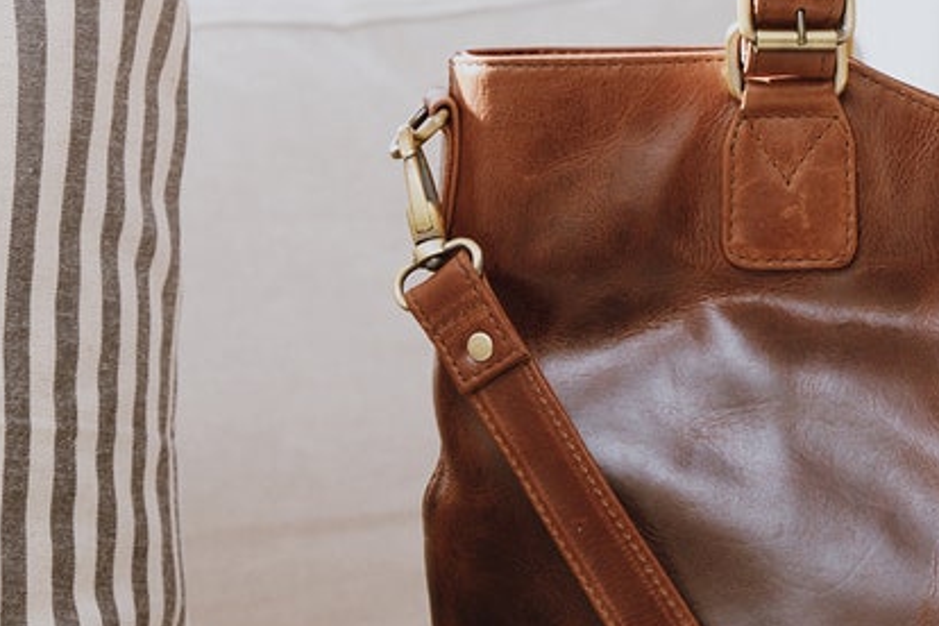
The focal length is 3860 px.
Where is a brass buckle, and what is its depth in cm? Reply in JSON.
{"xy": [427, 198], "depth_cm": 116.9}
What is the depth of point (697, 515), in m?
1.15
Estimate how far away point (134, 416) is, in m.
1.27
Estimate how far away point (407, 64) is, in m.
1.50
